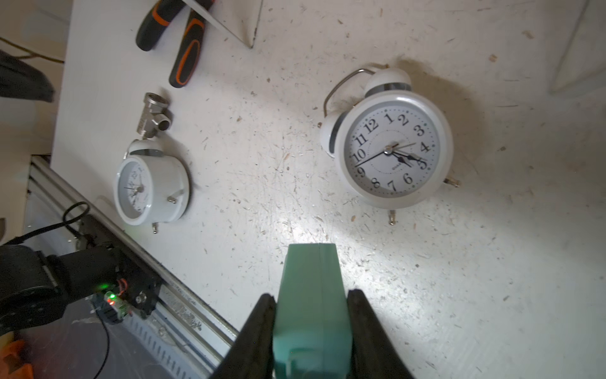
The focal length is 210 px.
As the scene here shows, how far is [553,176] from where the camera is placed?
0.158m

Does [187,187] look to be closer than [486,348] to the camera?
No

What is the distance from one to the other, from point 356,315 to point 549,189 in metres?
0.191

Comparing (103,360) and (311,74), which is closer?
(311,74)

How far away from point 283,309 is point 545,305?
0.216m

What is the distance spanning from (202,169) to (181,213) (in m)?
0.062

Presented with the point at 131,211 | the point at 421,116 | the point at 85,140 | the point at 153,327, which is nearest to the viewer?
the point at 421,116

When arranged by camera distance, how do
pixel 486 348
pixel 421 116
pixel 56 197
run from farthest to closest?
1. pixel 56 197
2. pixel 486 348
3. pixel 421 116

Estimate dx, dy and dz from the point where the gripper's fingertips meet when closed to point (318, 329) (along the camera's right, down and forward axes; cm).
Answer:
(0.3, -0.9, -2.9)

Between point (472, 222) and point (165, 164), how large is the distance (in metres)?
0.330

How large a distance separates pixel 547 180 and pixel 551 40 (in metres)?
0.096

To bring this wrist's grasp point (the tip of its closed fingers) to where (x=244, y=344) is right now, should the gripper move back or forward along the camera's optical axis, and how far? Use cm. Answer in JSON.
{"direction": "back", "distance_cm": 2.6}

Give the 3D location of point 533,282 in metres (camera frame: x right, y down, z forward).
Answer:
(0.176, 0.070, 0.165)

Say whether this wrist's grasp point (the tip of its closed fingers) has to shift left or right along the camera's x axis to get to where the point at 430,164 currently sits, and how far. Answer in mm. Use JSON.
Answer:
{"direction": "right", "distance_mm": 84}

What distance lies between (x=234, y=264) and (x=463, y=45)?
12.00 inches

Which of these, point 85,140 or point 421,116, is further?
point 85,140

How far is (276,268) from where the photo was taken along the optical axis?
0.786ft

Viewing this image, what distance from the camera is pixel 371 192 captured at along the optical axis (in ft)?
0.536

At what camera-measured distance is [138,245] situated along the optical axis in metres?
0.321

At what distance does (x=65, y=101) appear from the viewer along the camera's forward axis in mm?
358

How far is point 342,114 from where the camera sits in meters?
0.173

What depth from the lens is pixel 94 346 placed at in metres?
0.358

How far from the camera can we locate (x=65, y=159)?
36.7cm

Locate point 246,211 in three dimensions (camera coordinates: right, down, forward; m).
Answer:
(-0.072, 0.028, 0.249)

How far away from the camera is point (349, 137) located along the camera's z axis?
6.49 inches

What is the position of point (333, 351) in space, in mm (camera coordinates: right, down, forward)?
(8, 48, 66)

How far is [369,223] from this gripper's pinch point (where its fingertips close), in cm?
12.4
